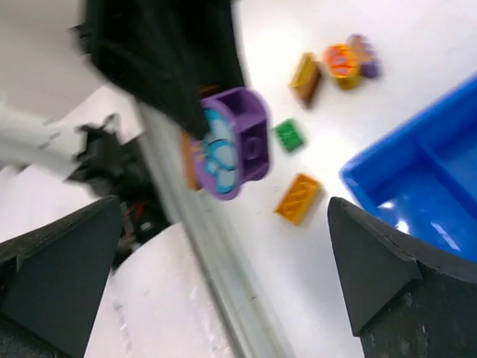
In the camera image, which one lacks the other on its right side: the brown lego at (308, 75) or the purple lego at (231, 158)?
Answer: the brown lego
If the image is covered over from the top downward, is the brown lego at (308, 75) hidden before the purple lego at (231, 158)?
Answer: yes
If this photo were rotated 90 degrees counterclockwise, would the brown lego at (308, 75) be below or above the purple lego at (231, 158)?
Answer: above
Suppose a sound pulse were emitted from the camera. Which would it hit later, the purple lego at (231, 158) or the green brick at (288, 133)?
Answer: the green brick
